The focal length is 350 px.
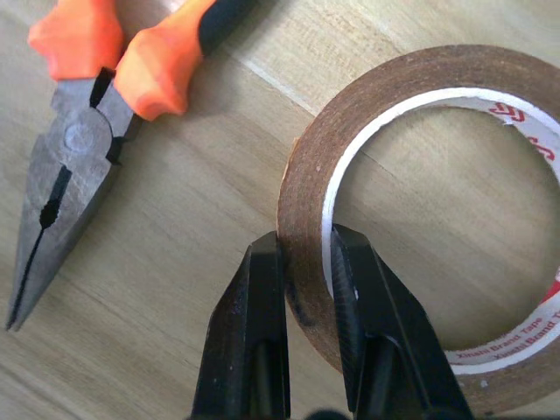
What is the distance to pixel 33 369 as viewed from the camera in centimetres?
11.7

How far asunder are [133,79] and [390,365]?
0.091 meters

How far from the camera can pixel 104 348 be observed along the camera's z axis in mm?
116

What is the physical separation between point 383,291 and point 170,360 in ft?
0.271

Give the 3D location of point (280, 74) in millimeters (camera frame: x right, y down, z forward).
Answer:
(1, -42, 108)

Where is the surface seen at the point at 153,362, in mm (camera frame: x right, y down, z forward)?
(-42, 52, 117)

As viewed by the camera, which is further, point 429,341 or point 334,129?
point 334,129

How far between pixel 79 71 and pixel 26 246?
0.052m

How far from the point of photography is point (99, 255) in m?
0.111

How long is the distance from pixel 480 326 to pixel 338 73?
95 millimetres

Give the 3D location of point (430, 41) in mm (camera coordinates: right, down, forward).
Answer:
(48, -53, 107)

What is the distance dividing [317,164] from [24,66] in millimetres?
94

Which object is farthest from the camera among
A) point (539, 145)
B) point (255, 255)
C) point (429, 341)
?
point (539, 145)

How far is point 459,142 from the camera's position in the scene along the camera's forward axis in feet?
0.359

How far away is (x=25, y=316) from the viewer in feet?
0.346

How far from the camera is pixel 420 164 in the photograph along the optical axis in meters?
0.110

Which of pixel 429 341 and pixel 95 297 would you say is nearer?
pixel 429 341

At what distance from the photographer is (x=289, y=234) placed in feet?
0.314

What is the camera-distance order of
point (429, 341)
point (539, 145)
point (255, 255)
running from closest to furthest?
point (429, 341)
point (255, 255)
point (539, 145)

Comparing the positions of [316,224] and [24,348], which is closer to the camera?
[316,224]

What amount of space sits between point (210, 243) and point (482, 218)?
8.9cm

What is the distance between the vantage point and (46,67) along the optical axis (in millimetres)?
104

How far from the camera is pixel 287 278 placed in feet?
0.315
